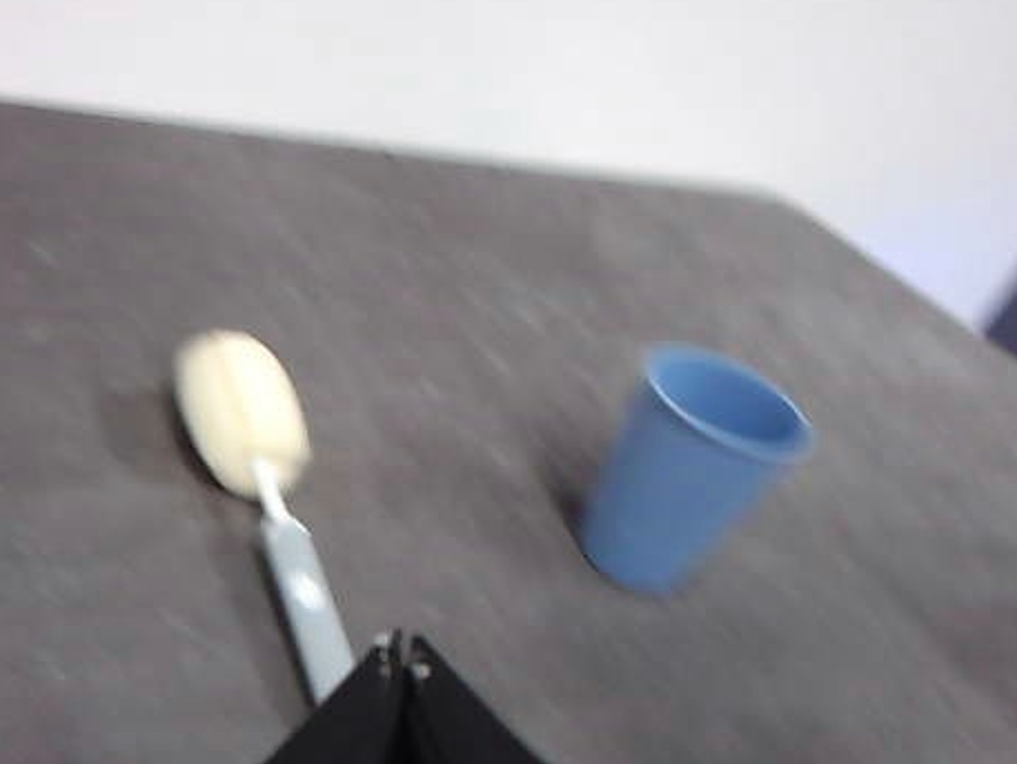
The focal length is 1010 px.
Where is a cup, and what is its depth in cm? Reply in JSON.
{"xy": [708, 437], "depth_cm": 45.1}
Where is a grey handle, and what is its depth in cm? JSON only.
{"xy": [323, 644], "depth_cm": 39.8}
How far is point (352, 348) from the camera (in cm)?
61.1
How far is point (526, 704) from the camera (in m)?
0.430
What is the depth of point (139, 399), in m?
0.508
